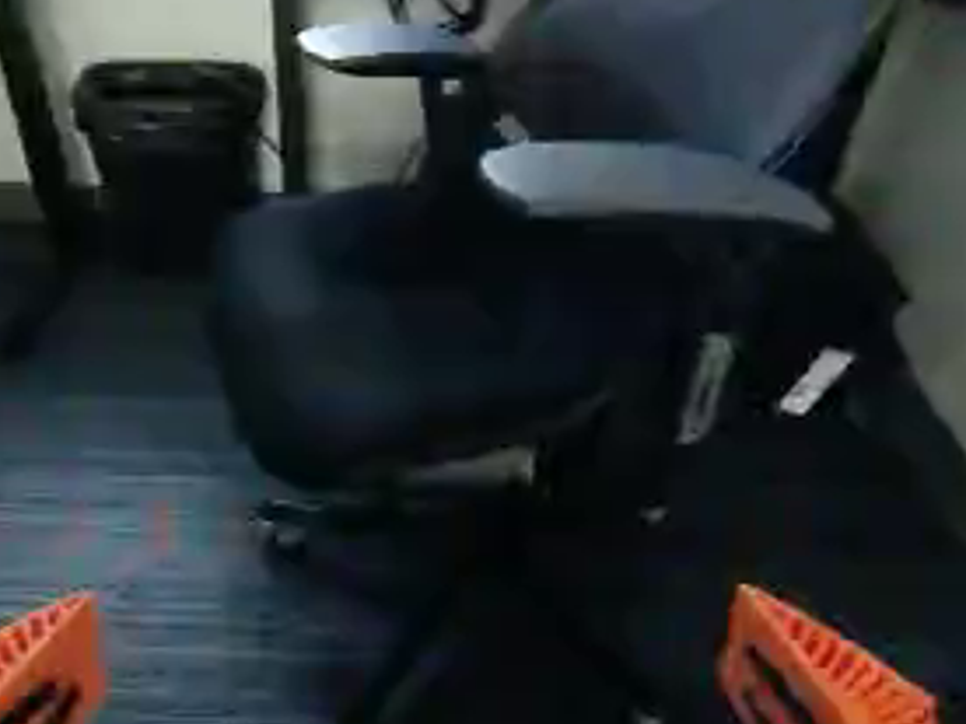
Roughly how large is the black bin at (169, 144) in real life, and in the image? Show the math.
True size ≈ 42.6 cm
Edge pixels: (169, 61), (169, 271)
Size in pixels = 271 − 61 = 210 px
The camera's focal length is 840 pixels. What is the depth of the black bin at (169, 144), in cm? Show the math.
Distance = focal length × true size / size in pixels = 840 × 42.6 / 210 = 170.4 cm
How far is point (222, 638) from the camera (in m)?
1.148
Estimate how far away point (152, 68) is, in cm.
171.7
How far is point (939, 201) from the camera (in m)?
1.427
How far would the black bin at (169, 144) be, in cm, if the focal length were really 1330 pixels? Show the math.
Distance = focal length × true size / size in pixels = 1330 × 42.6 / 210 = 269.8 cm
